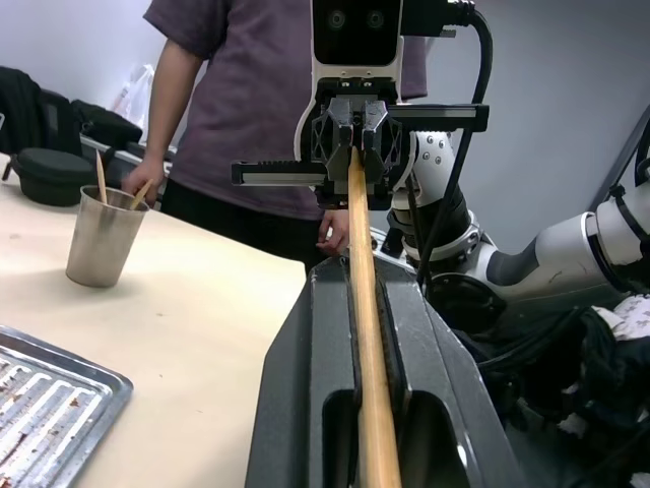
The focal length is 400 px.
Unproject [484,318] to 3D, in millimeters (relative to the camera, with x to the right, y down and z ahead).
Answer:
(145, 65, 354)

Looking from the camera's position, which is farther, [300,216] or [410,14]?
[300,216]

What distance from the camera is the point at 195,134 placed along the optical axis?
0.837m

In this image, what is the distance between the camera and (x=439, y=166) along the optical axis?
311mm

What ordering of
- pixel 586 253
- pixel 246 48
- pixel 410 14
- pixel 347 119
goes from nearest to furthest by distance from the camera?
pixel 347 119 < pixel 410 14 < pixel 586 253 < pixel 246 48

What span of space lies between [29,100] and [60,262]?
75.7 centimetres

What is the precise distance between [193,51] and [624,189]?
2.668 feet

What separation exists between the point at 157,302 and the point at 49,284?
0.097 meters

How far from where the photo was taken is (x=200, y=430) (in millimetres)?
261

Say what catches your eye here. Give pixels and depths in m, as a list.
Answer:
- cup (102, 236): 0.387 m

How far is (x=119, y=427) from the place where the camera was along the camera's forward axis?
0.238 metres

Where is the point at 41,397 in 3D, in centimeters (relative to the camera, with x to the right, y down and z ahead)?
(-16.5, 8.8, 23.0)

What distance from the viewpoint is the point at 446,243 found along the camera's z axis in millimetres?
340

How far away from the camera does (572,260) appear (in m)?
0.296

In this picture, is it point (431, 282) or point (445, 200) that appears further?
point (431, 282)

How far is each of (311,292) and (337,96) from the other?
14.8 cm

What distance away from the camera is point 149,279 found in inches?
17.60

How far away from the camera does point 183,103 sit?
2.785 ft
